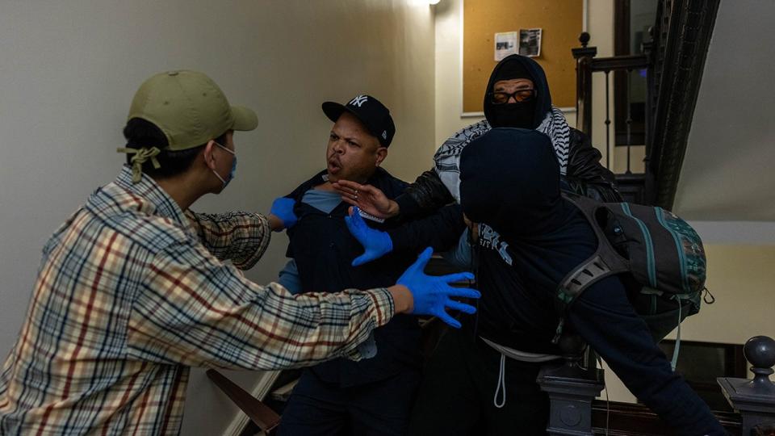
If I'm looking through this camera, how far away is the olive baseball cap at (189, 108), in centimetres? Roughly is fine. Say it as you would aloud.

one hundred sixty-three centimetres

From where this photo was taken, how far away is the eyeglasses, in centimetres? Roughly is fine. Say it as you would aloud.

two hundred twenty-seven centimetres

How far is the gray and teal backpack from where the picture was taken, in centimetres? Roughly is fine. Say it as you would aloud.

one hundred sixty-six centimetres

